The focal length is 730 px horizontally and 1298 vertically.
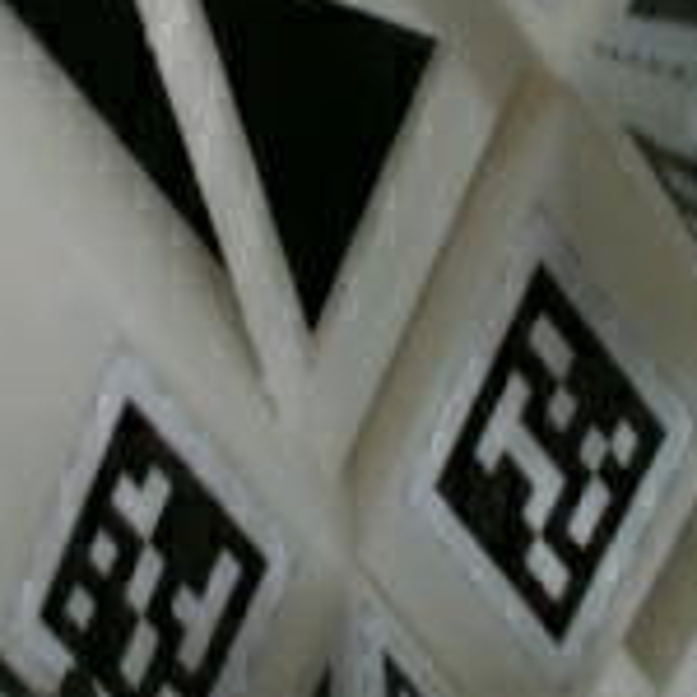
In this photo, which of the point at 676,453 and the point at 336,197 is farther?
the point at 336,197

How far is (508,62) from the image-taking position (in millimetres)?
90

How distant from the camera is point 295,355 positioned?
0.315 feet

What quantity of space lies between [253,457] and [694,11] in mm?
55

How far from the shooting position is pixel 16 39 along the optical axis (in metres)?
0.103

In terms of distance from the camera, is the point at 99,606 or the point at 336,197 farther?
the point at 336,197

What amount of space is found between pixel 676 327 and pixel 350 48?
0.335ft

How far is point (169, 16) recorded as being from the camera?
0.295 feet

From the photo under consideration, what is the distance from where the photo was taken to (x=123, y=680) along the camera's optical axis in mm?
93

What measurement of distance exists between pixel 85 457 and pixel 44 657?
0.63 inches

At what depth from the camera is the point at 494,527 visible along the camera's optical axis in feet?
0.298

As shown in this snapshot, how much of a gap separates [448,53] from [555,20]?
1.4 cm

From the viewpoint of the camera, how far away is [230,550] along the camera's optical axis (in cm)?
9.0

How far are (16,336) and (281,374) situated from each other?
0.031 metres

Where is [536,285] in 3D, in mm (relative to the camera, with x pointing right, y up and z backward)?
(22, 4, -86)

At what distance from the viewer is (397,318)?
0.095m

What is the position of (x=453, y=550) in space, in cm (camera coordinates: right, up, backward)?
(1.3, -1.4, -9.1)

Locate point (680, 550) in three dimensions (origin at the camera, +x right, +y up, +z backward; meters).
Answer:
(0.086, -0.029, -0.188)

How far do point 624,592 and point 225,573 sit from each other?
0.050 metres

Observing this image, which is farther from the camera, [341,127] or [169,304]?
[341,127]

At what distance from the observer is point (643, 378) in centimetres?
8.8
